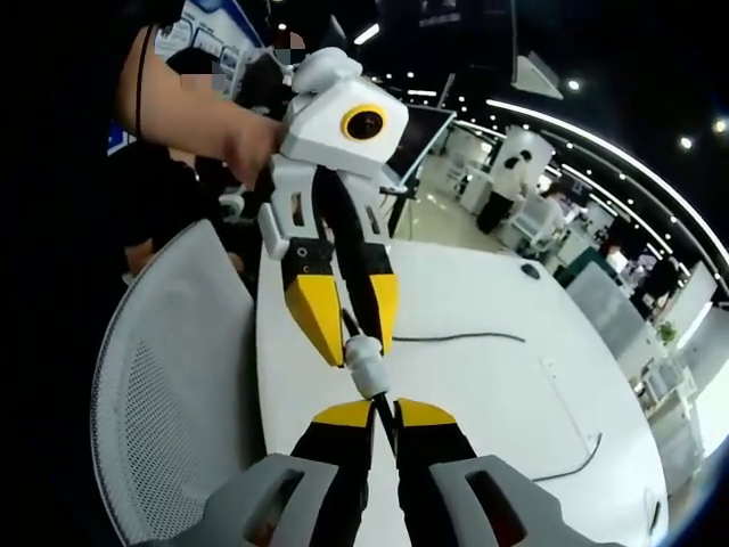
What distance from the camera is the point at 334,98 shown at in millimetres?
105

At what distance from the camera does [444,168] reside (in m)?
4.666

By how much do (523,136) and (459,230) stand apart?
333.6 cm

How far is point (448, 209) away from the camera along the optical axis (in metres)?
3.719

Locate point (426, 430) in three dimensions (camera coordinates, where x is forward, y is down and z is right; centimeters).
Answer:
(7.4, 5.3, 1.9)

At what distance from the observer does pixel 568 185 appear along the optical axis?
7.776ft

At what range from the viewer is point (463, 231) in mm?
3146

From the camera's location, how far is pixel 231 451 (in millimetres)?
187

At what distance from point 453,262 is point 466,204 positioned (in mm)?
3721

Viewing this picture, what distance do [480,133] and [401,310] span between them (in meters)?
5.832

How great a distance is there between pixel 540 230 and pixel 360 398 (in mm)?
2928

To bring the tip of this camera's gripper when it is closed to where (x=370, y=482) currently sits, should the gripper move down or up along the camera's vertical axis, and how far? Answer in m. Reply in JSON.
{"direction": "down", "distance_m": 0.173}

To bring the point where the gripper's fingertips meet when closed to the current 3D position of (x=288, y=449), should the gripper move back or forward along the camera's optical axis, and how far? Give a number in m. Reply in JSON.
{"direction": "forward", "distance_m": 0.092}

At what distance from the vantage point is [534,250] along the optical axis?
250.8 cm

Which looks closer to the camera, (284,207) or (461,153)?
(284,207)

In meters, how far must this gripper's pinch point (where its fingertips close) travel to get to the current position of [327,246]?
0.087

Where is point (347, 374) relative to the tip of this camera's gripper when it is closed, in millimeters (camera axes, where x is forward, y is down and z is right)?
(198, 68, -43)

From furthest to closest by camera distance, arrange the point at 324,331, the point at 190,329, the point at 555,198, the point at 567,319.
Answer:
1. the point at 555,198
2. the point at 567,319
3. the point at 190,329
4. the point at 324,331

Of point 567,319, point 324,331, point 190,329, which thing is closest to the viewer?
point 324,331

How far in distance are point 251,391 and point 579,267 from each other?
2.692m

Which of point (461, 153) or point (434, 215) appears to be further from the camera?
point (461, 153)

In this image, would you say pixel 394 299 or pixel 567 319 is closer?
pixel 394 299

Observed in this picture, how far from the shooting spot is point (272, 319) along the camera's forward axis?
0.353 m

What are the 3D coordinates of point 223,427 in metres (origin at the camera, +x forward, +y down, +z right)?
(0.199, 0.167, -0.174)

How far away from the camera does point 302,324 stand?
120 millimetres

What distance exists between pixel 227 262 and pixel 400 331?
1.010ft

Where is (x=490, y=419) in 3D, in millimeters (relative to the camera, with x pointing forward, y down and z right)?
(318, 226, 190)
